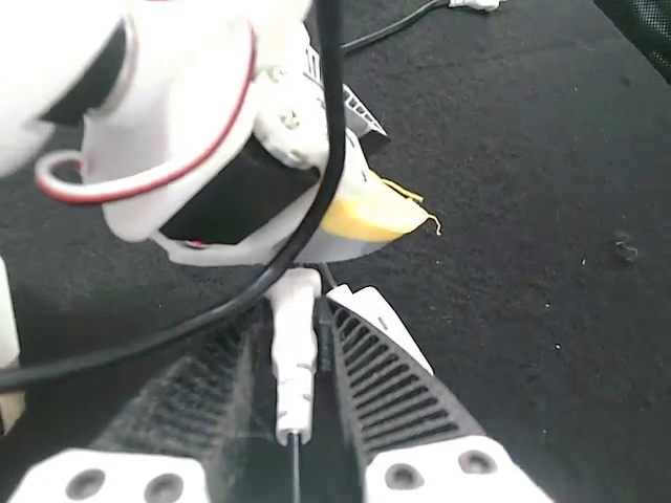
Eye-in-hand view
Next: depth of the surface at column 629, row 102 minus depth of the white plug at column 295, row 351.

Approx. 10.1 in

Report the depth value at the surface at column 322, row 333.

Approx. 4.8 in

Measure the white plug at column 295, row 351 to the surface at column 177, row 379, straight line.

Approx. 1.3 in

